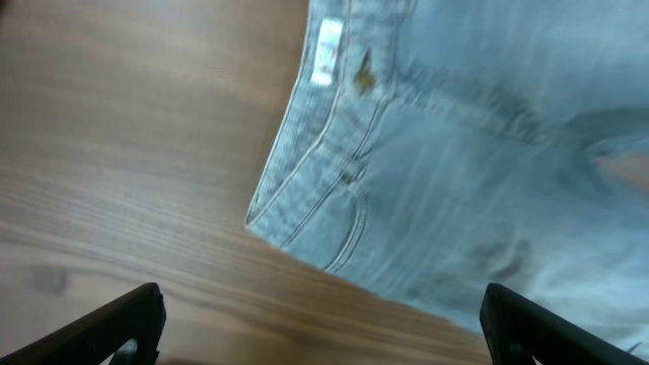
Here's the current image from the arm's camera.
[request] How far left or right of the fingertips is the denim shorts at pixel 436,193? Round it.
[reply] 11 cm to the right, more or less.
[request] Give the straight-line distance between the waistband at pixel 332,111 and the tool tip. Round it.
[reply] roughly 23 cm
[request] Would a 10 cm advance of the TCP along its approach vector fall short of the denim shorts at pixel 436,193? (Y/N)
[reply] Y
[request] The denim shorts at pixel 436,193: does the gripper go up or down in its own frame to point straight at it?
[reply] It's down.
